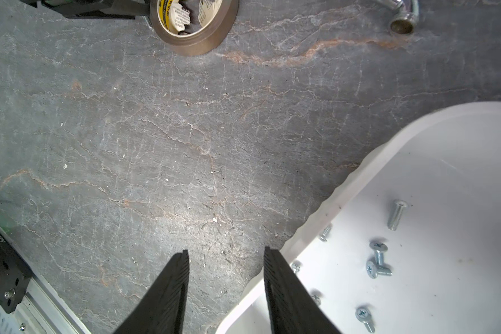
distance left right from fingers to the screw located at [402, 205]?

13.9 cm right, more or less.

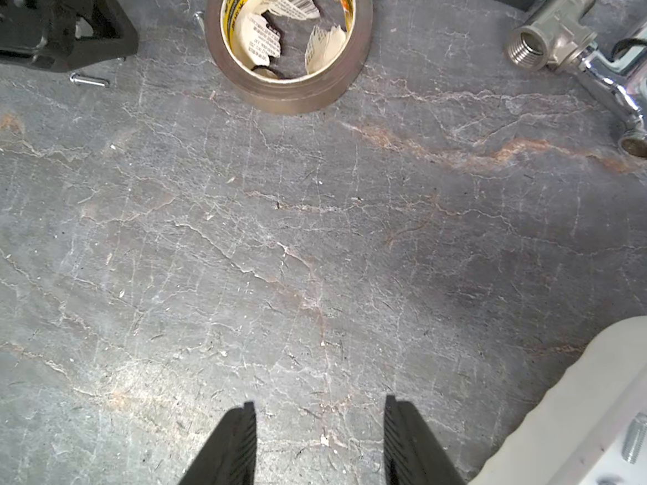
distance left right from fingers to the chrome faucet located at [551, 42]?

12.5 cm right, more or less.

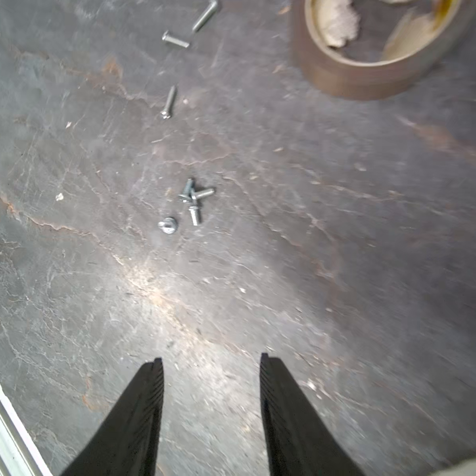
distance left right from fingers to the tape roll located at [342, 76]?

7.9 cm right, more or less.

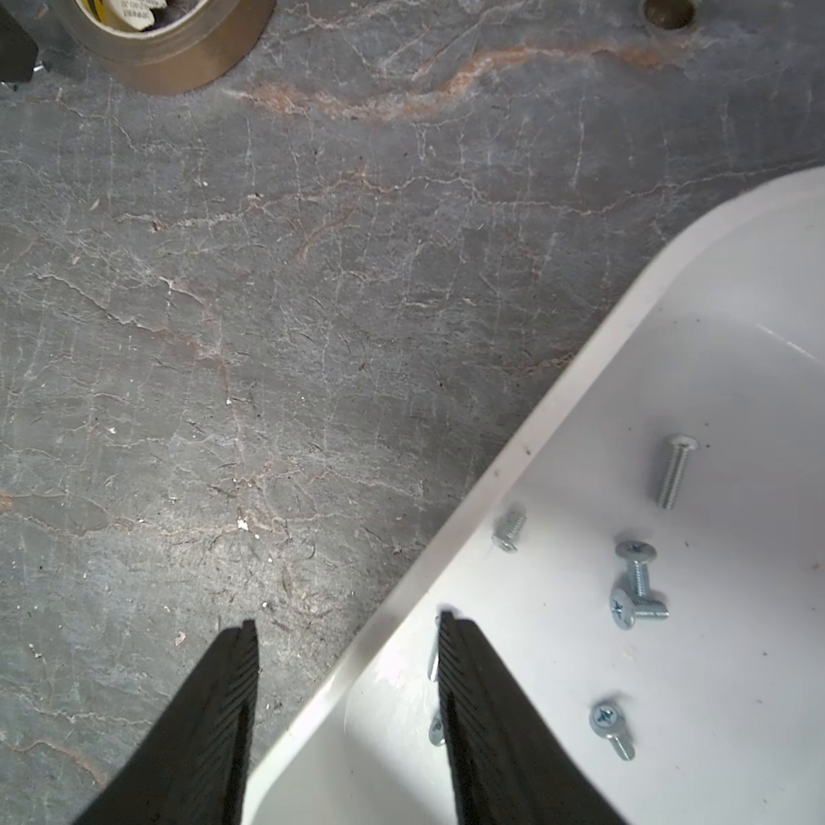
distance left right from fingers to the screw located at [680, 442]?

11.0 cm right, more or less.

